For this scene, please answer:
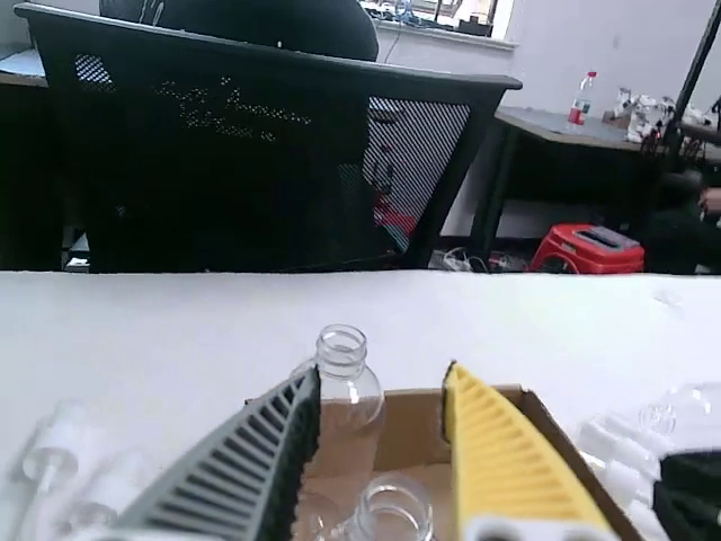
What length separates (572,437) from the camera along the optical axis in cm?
30.4

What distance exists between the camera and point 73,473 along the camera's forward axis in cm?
24.8

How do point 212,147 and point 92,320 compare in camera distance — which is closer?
point 92,320

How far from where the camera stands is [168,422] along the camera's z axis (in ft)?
0.939

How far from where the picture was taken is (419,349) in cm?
35.7

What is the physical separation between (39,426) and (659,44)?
263.0 cm

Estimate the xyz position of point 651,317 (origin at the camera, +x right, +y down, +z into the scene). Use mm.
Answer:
(263, 46, 449)

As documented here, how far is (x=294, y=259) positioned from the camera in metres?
0.604

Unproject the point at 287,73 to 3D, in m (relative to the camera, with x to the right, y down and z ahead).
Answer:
(-0.059, -0.180, 0.483)

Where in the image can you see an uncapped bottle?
(390, 512)

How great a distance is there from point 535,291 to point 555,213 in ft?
5.881

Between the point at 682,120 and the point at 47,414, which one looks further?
the point at 682,120

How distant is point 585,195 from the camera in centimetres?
206.3

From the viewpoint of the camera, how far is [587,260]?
1497 millimetres

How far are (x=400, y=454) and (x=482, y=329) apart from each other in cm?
15.2

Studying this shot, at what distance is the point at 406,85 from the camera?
50.7cm

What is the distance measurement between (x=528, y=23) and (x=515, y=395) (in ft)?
6.997

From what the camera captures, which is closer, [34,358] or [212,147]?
[34,358]
